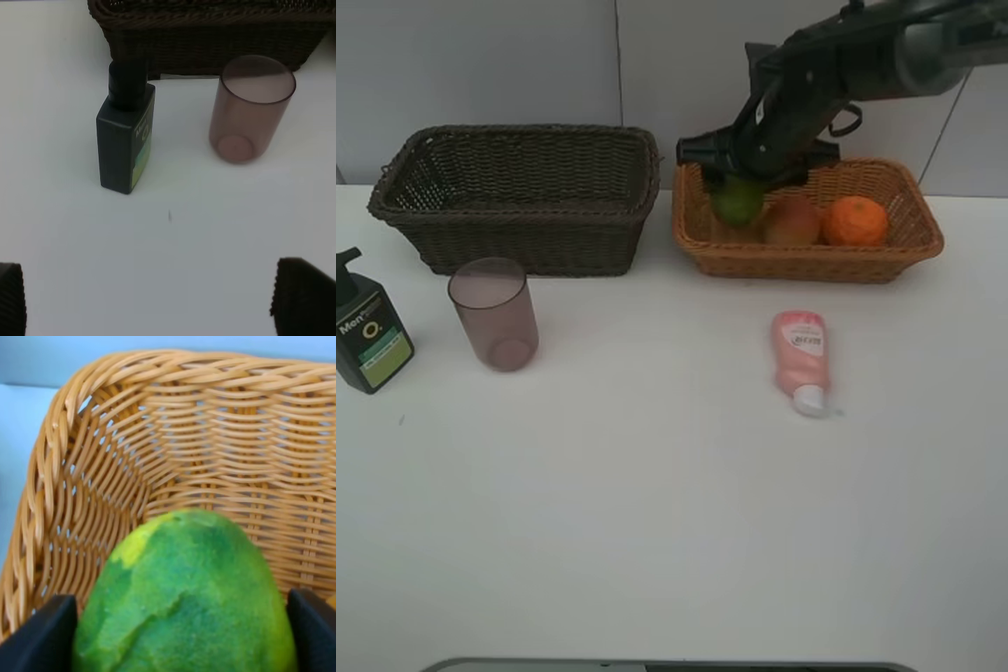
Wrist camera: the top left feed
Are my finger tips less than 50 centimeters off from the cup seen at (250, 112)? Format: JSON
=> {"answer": true}
